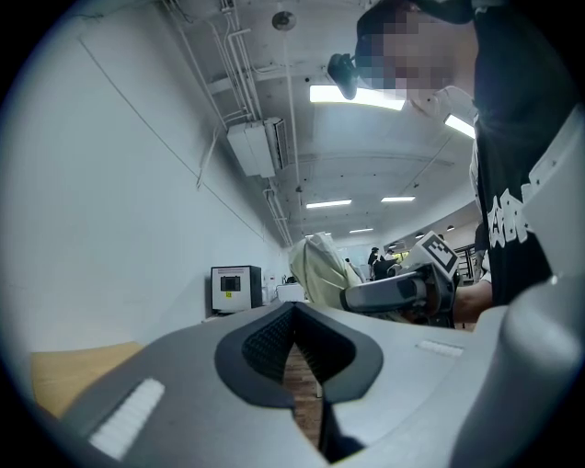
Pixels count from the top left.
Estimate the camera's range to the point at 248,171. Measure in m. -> about 2.2 m
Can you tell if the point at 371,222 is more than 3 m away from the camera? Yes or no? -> yes
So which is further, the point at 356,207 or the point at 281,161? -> the point at 356,207
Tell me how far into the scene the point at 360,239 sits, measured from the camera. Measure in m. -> about 5.5 m
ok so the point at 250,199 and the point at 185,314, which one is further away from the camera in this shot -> the point at 250,199
